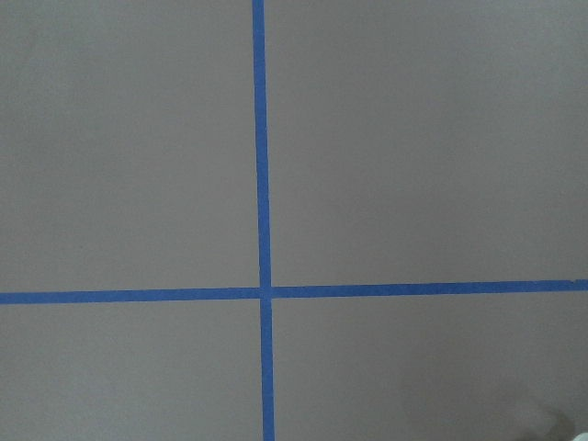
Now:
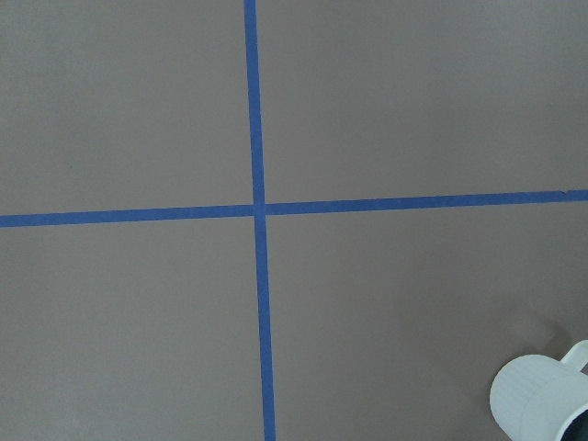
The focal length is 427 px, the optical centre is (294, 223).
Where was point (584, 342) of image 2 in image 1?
[587, 431]
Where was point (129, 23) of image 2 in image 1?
[139, 104]
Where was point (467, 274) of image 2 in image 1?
[471, 361]
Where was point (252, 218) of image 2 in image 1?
[258, 300]
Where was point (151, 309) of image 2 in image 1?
[156, 387]
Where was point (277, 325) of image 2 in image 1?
[280, 407]
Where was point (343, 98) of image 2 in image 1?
[351, 183]
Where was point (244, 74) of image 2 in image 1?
[254, 158]
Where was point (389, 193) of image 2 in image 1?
[395, 279]
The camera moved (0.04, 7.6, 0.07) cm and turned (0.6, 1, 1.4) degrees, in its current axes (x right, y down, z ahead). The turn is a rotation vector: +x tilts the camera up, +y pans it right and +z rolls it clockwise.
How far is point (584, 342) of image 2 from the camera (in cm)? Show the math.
Same point in image 1: (587, 431)
Lens distortion: small
Corrected for the turn = (587, 431) rotated by (-0.6, -1, -1.4) degrees = (583, 427)
Shift in y = 427 − 342 = 85 px
Pixels from centre = 427 − 223 = 204 px
Depth = (focal length × move down − pixels from centre × move ahead) / shift = (427 × 7.6 − 204 × 0.07) / 85 = (3245.2 − 14.28) / 85 = 3230.92 / 85 = 38.0 cm
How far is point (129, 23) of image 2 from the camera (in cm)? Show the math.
Same point in image 1: (139, 104)
Lens distortion: small
Corrected for the turn = (139, 104) rotated by (-0.6, -1, -1.4) degrees = (128, 112)
Shift in y = 112 − 23 = 89 px
Pixels from centre = 112 − 223 = -111 px
Depth = (focal length × move down − pixels from centre × move ahead) / shift = (427 × 7.6 − (-111) × 0.07) / 89 = (3245.2 − (-7.77)) / 89 = 3252.97 / 89 = 36.6 cm
